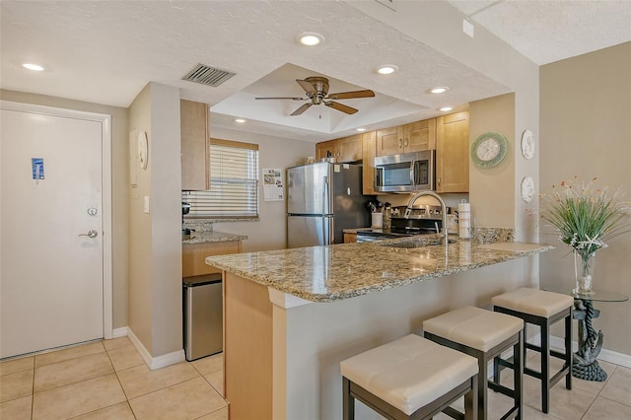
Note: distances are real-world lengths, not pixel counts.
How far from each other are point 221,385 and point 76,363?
4.19 ft

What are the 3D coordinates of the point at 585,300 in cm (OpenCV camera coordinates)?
(189, 63, 239)

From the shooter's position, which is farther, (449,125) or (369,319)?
(449,125)

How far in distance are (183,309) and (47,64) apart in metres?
1.96

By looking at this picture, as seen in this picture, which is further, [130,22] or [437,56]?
[437,56]

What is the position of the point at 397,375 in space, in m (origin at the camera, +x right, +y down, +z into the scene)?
(0.29, 0.57, 1.18)

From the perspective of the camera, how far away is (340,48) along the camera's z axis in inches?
75.0

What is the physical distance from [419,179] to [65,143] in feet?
11.4

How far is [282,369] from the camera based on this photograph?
1.35 meters

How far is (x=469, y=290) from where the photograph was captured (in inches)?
87.9

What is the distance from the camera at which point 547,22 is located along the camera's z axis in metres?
2.22

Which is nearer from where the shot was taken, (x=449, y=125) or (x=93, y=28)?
(x=93, y=28)

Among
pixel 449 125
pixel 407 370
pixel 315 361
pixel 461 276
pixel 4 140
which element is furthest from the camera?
pixel 449 125

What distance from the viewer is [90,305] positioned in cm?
308

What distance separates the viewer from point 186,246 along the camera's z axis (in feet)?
9.61

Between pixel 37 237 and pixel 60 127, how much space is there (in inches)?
37.6

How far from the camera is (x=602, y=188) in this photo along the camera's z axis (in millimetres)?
2641

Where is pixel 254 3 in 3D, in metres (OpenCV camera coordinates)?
(-0.27, -0.91, 1.49)

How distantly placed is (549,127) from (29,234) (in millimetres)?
4488

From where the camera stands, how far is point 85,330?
307 centimetres

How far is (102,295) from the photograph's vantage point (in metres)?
3.13

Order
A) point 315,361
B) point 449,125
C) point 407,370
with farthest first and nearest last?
1. point 449,125
2. point 315,361
3. point 407,370

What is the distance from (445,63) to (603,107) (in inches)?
58.9
